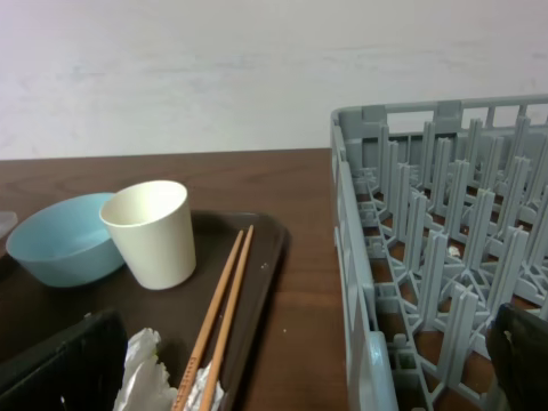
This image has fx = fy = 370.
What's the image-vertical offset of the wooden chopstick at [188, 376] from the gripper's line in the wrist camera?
14.9 cm down.
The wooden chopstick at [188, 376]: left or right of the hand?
Left.
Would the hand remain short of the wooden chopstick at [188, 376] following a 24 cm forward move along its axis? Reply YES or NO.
NO.
